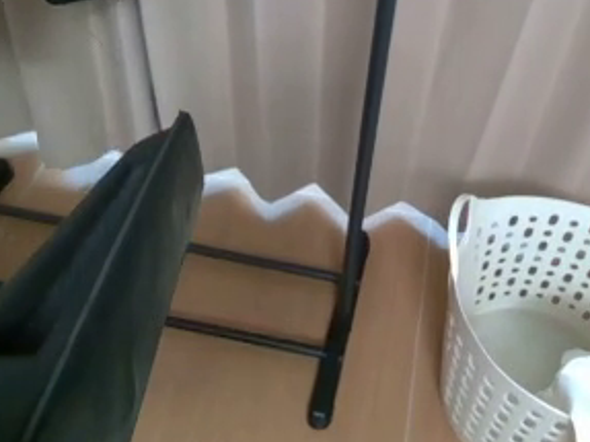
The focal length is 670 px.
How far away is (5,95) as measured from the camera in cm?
141.2

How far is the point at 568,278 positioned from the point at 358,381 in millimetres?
421

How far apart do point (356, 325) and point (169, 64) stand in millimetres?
589

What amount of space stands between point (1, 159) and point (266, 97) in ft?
2.14

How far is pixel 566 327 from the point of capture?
121.7cm

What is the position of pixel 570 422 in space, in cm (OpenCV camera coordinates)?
(34.6, 25.5, 80.6)

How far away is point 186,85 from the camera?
4.108ft

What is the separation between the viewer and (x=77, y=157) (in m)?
1.46

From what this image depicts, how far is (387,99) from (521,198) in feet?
1.00

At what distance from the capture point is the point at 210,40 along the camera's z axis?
1.18 m

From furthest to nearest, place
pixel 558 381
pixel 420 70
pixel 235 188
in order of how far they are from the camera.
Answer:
1. pixel 235 188
2. pixel 420 70
3. pixel 558 381

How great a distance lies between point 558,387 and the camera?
0.87m

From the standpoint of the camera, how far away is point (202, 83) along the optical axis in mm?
1255

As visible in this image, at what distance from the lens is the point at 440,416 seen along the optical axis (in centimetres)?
114.9

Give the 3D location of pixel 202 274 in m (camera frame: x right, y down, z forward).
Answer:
(-0.175, 0.103, 1.334)

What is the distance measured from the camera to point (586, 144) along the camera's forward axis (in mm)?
1120

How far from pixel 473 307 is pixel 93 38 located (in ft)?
2.76

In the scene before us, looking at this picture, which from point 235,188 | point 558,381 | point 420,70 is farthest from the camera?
point 235,188

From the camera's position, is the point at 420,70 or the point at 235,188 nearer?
the point at 420,70

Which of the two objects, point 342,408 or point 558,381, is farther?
point 342,408

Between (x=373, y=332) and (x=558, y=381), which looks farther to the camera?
(x=373, y=332)

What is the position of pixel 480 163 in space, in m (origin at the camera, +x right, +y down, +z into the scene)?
(0.352, -0.108, 1.224)

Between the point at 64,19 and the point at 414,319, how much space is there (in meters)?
0.84
